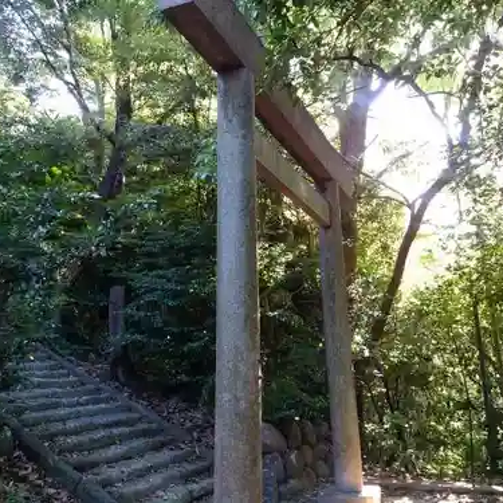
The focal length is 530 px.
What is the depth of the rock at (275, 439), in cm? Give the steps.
Opposite edges: (264, 421), (264, 453)
True span ≈ 32.9 cm
Apparent span = 453 − 421 = 32 px
Depth = focal length × true span ÷ apparent span = 530 × 32.9 ÷ 32 = 544.9 cm
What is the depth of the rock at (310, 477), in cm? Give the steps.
Opposite edges: (309, 467), (309, 488)
True span ≈ 23.6 cm
Apparent span = 488 − 467 = 21 px
Depth = focal length × true span ÷ apparent span = 530 × 23.6 ÷ 21 = 595.6 cm
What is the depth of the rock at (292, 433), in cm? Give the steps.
Opposite edges: (287, 419), (295, 448)
True span ≈ 34.0 cm
Apparent span = √((295 − 287)² + (448 − 419)²) = 30 px
Depth = focal length × true span ÷ apparent span = 530 × 34.0 ÷ 30 = 600.7 cm
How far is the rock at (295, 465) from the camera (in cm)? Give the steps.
Opposite edges: (294, 449), (294, 478)
True span ≈ 30.9 cm
Apparent span = 478 − 449 = 29 px
Depth = focal length × true span ÷ apparent span = 530 × 30.9 ÷ 29 = 564.7 cm
